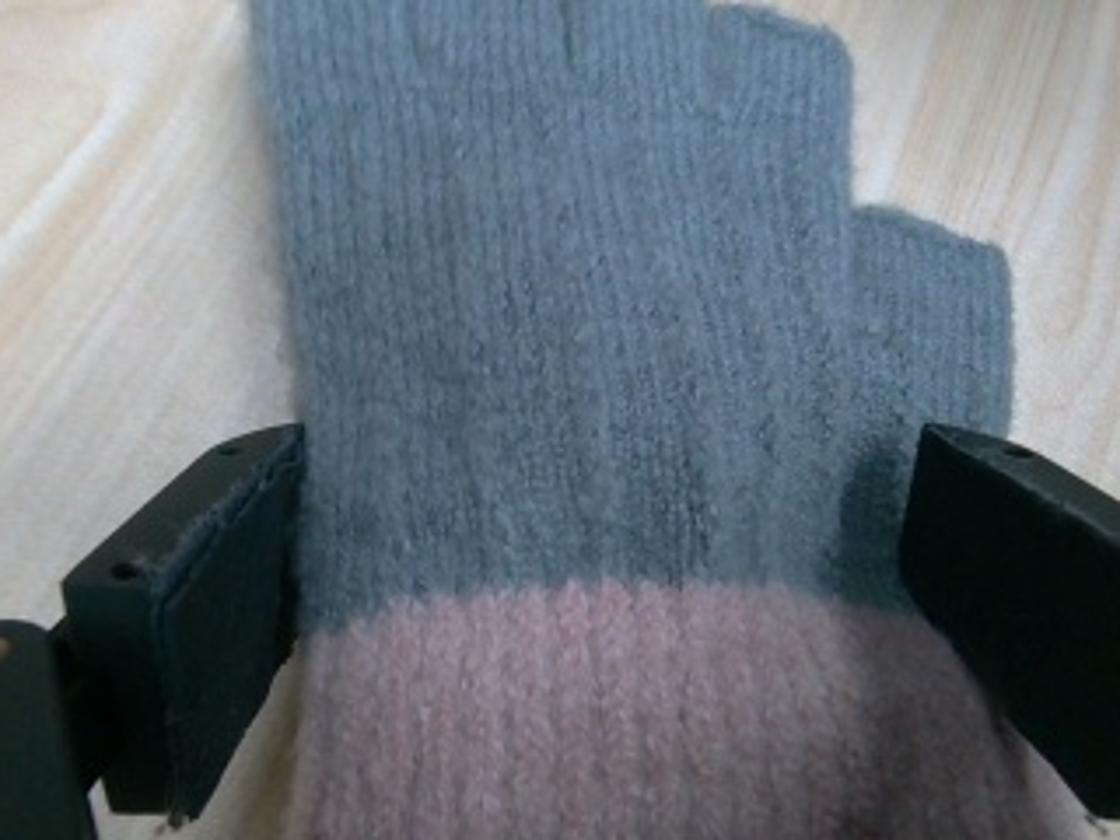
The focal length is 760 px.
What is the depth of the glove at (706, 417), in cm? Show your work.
Real size ~ 9.4 cm
Edge pixels: (309, 435), (1009, 404)
Size in the image = sqrt((1009 - 309)**2 + (435 - 404)**2) = 701 px
Depth = focal length * real size / size in the image = 760 * 9.4 / 701 = 10.2 cm
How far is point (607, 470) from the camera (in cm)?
9.0
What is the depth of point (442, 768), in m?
0.079
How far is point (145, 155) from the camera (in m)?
0.121
